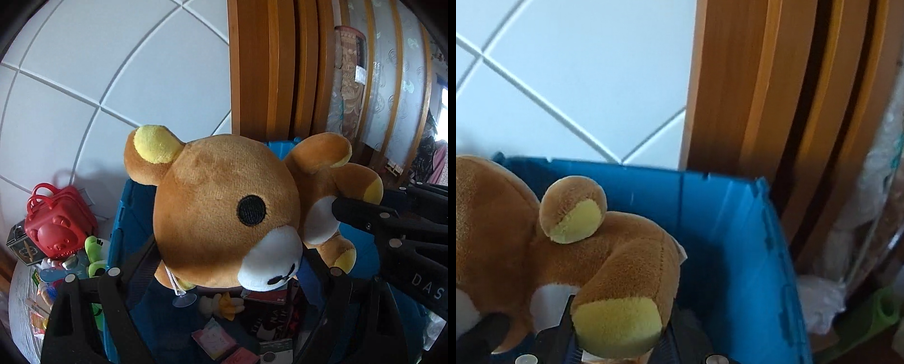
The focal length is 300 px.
Which is the more distant of the spot at (558, 265) and the spot at (692, 304)?
1) the spot at (692, 304)
2) the spot at (558, 265)
Answer:
1
Which is the more distant of the blue bin at pixel (729, 216) and the spot at (734, 318)?
1) the blue bin at pixel (729, 216)
2) the spot at (734, 318)
Answer:
1
Which is the more distant of the spot at (609, 176) and the spot at (528, 67)?
1) the spot at (609, 176)
2) the spot at (528, 67)
Answer:
2
